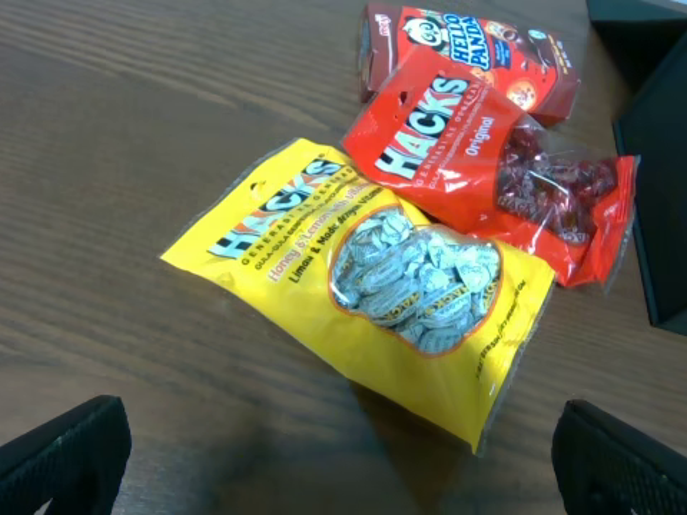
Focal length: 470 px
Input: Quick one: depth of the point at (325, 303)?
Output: Looks like 7.7 in.
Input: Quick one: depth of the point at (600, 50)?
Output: Looks like 16.4 in.
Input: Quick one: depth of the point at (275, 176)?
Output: Looks like 9.4 in.
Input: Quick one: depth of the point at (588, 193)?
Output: Looks like 9.7 in.
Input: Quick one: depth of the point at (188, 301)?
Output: Looks like 8.4 in.
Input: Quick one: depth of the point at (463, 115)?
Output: Looks like 10.0 in.
